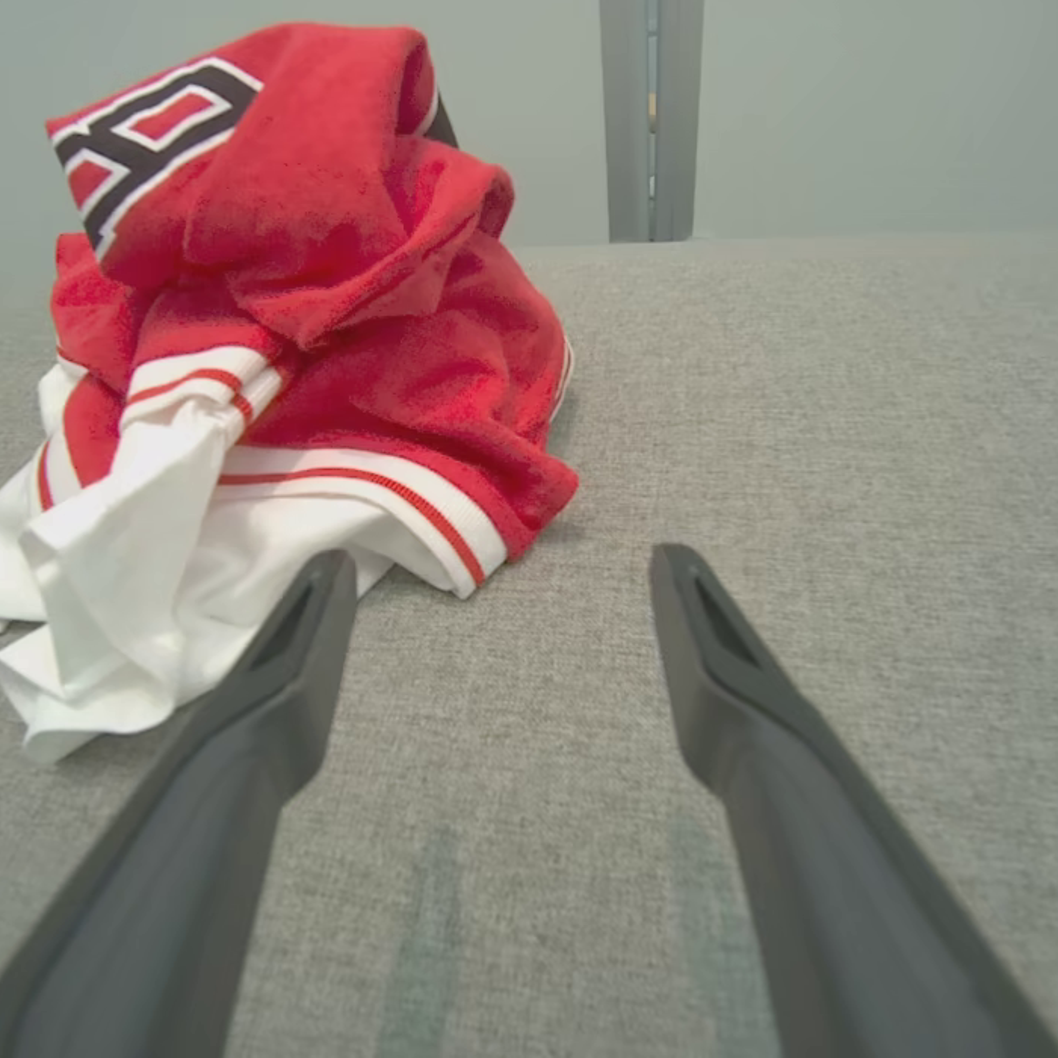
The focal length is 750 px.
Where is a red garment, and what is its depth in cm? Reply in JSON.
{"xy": [304, 289], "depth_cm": 17.4}
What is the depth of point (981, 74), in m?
0.531
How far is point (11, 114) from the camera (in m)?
0.679
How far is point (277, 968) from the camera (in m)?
0.134
